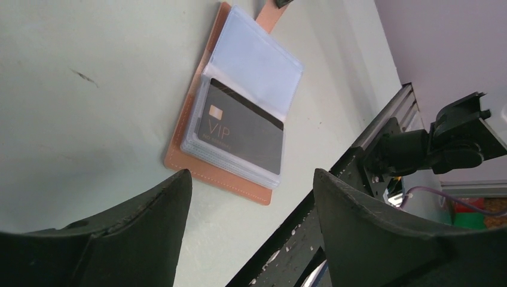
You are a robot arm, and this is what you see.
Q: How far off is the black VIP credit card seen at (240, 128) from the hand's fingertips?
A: 0.064 metres, roughly.
